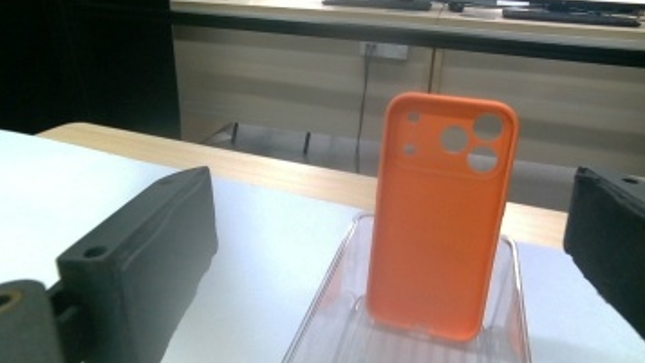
- Width across the orange case located at 441,185, please.
- around 7.6 centimeters
- Give me the depth of the orange case located at 441,185.
- around 23.8 centimeters
